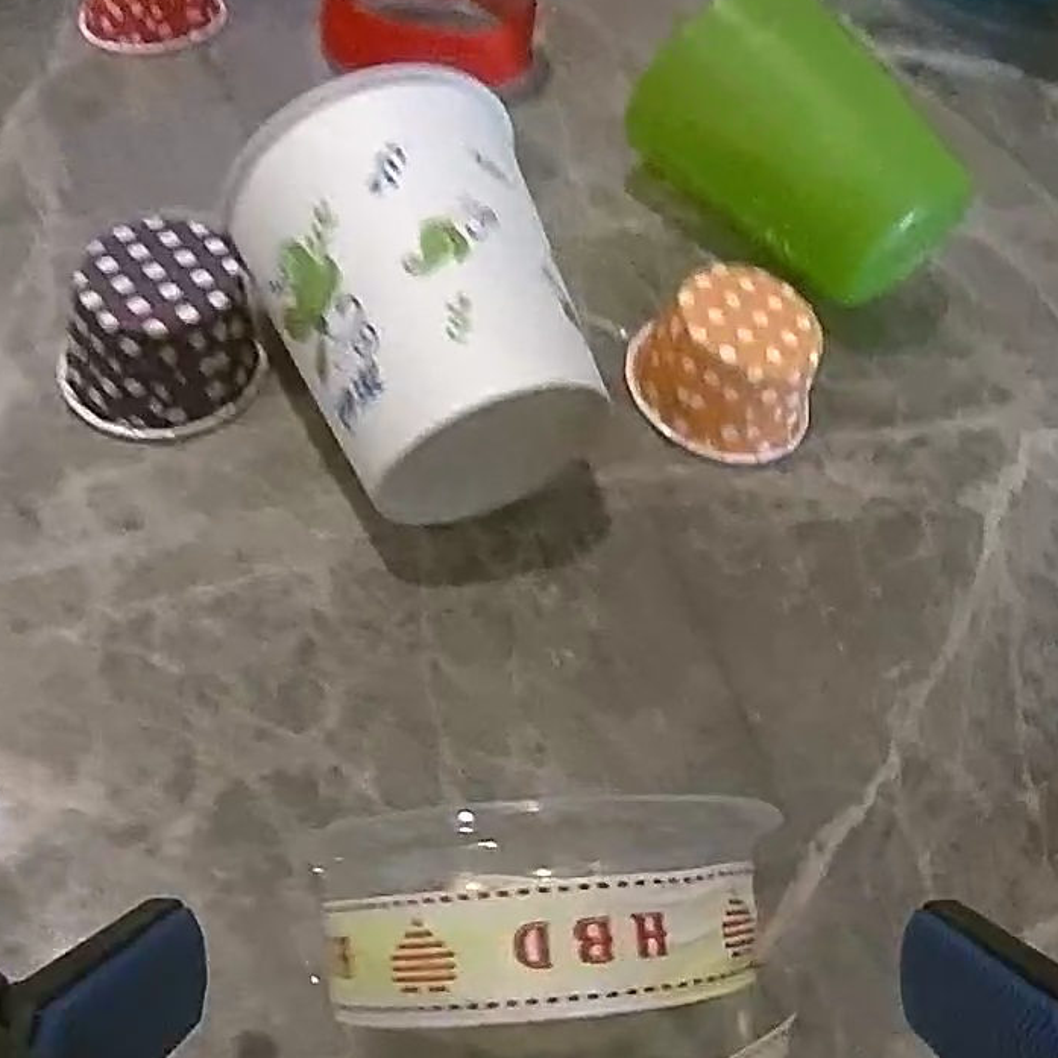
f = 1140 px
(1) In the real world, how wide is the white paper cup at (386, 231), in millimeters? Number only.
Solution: 57
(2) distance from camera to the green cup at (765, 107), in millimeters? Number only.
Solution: 273
